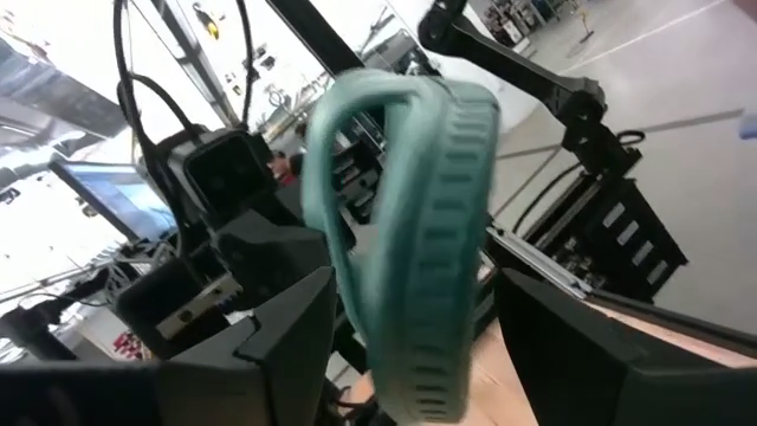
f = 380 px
Query: Is the teal rubber at a distance of less than 31 millimetres from the tips of the gripper fingers?
Result: Yes.
